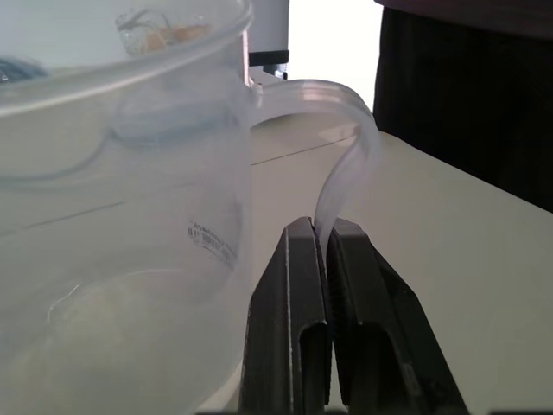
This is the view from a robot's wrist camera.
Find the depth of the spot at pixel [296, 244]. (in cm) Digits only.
7.5
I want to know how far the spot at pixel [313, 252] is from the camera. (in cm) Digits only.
7.3
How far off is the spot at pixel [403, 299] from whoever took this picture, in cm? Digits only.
6.4
